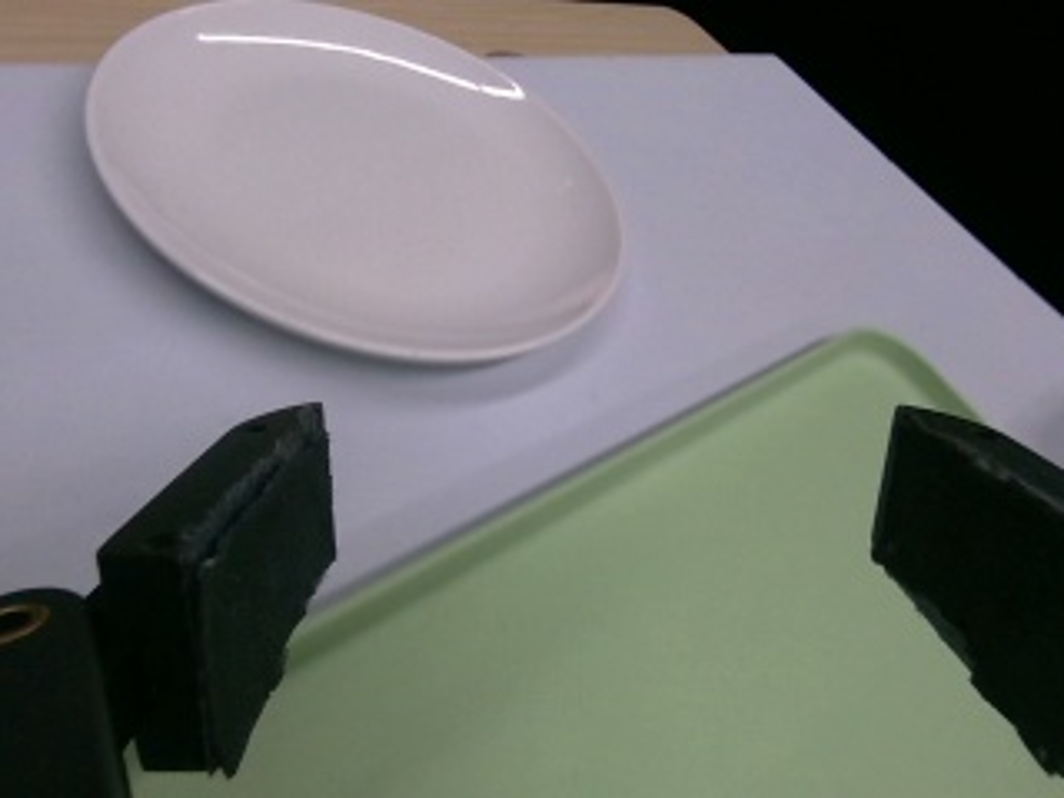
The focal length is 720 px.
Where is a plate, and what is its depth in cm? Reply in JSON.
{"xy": [354, 177], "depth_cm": 29.1}
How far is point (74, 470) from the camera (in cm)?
18.5
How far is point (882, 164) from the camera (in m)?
0.523
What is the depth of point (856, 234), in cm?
44.2
